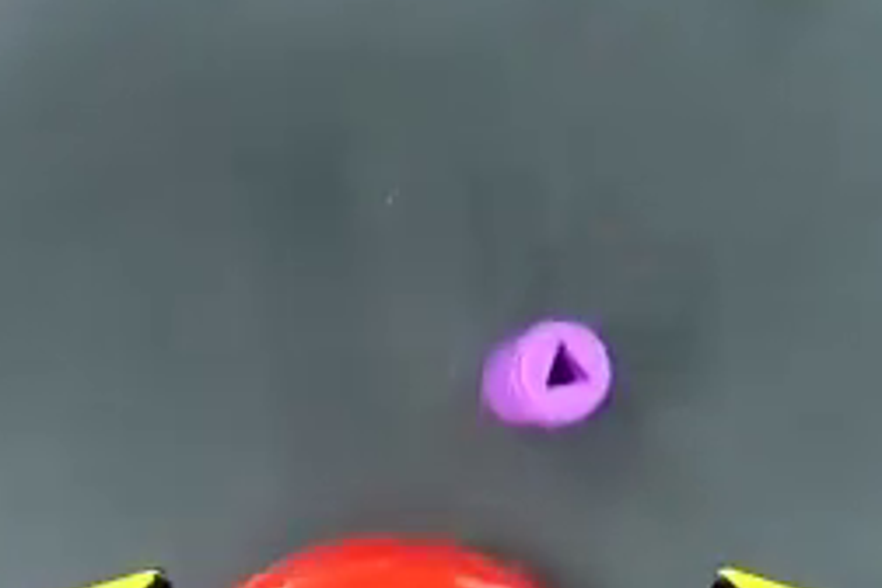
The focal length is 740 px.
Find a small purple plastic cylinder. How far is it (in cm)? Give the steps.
Pixel: (547, 376)
Endpoints: (547, 320), (547, 425)
Size in the image = 425 - 320 = 105 px
Physical size ≈ 3.2 cm
Distance from the camera = focal length * physical size / size in the image = 740 * 3.2 / 105 = 22.6 cm
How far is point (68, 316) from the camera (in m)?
0.258
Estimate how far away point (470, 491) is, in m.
0.268
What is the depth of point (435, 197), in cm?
28.2
